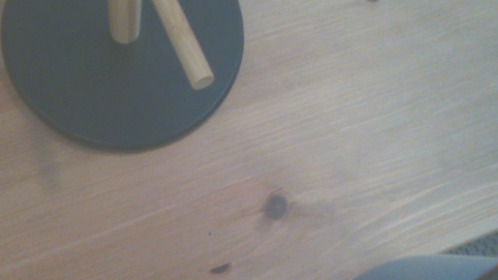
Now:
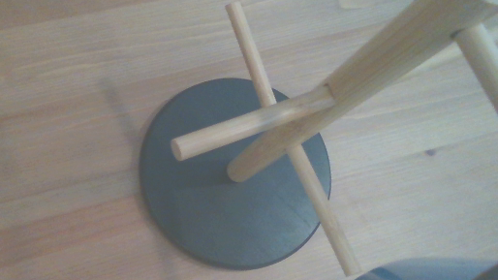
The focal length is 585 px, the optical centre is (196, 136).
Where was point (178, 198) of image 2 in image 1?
[49, 68]
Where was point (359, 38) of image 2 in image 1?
out of view
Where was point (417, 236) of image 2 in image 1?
[357, 100]
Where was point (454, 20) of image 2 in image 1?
out of view
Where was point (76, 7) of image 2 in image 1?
out of view
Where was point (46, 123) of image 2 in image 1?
out of view
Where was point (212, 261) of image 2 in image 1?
[94, 140]
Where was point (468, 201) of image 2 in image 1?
[422, 53]
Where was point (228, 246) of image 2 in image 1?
[113, 122]
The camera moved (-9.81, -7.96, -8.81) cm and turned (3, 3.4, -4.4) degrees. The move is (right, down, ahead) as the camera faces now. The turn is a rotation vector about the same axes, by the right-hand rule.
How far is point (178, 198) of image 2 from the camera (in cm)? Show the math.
Match in image 1: (49, 68)
Lens distortion: small
Without the rotation = (49, 68) rotated by (-3, -3.4, 4.4) degrees = (17, 85)
Disparity in x = 17 - 178 = -161 px
Pixels from centre = 17 - 196 = -179 px
Depth = (focal length × move right - pixels from centre × move ahead) / disparity = (585 × (-9.81) - (-179) × (-8.81)) / (-161) = (-5738.85 - 1576.99) / (-161) = -7315.84 / (-161) = 45.4 cm
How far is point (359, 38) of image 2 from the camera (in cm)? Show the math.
Match in image 1: out of view, so can't triangulate
Depth by eye ≈ 52.8 cm
